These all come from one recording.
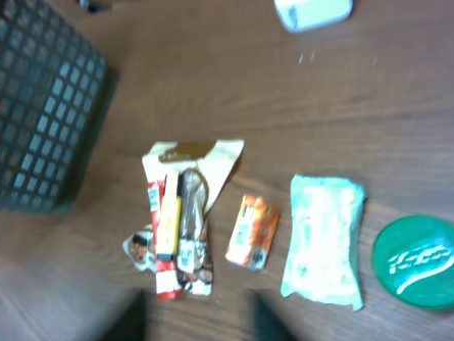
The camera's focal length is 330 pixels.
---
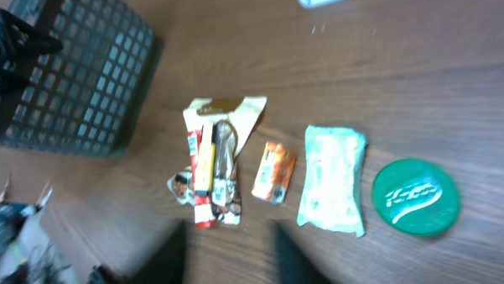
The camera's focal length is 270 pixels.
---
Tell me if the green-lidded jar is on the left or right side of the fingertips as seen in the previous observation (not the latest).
Right
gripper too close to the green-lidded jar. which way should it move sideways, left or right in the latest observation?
Left
